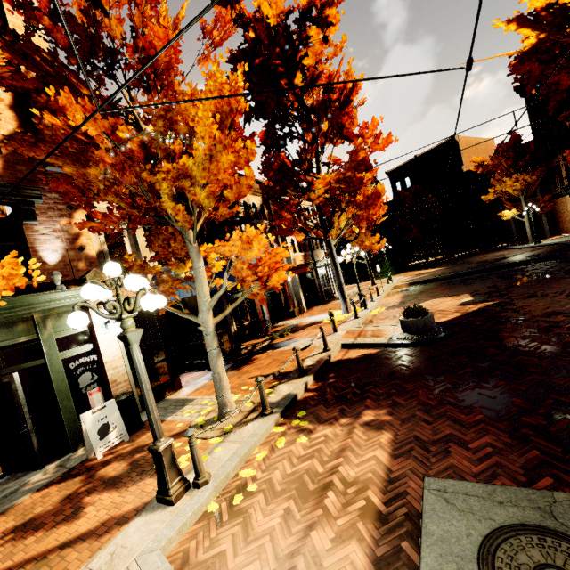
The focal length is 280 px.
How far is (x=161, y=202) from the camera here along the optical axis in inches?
221

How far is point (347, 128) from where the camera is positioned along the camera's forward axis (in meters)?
11.9

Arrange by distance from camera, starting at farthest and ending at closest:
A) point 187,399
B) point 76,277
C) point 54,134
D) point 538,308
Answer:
point 538,308, point 187,399, point 76,277, point 54,134

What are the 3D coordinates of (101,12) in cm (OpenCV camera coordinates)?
(-379, -563, 590)

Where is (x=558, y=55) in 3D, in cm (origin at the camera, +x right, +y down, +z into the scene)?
(961, -805, 1000)

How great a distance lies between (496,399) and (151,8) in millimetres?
9578

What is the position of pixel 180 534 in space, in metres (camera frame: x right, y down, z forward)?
(-1.37, 3.28, 3.74)

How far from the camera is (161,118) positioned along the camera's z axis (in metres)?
5.54

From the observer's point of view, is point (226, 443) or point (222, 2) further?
point (222, 2)

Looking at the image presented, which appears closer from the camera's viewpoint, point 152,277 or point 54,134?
point 54,134

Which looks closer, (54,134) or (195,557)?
(195,557)

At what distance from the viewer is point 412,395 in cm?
579

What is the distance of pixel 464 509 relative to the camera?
3143 millimetres

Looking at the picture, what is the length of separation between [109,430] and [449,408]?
7.16 meters

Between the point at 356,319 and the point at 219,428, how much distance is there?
8.95m

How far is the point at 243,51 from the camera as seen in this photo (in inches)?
518

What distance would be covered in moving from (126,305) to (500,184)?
34205 millimetres

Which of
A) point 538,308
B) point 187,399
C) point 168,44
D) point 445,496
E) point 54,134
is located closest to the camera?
point 168,44

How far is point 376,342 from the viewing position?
9.29m

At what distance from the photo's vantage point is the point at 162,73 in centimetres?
585

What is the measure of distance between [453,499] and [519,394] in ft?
8.95

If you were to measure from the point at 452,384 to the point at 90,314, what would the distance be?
8.76m

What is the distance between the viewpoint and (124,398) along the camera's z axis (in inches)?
281
